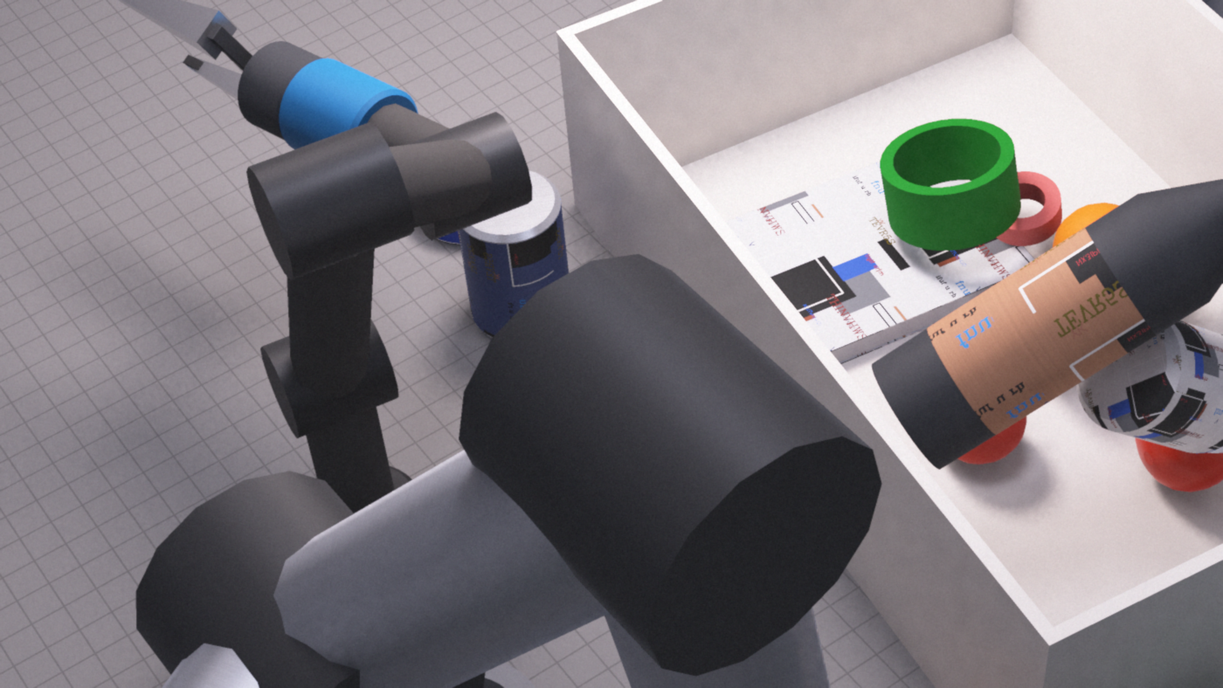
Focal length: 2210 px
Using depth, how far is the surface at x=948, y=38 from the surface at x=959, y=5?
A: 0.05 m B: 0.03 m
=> B
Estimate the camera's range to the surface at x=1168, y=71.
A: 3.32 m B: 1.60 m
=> B
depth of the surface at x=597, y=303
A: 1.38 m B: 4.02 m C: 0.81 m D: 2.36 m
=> C
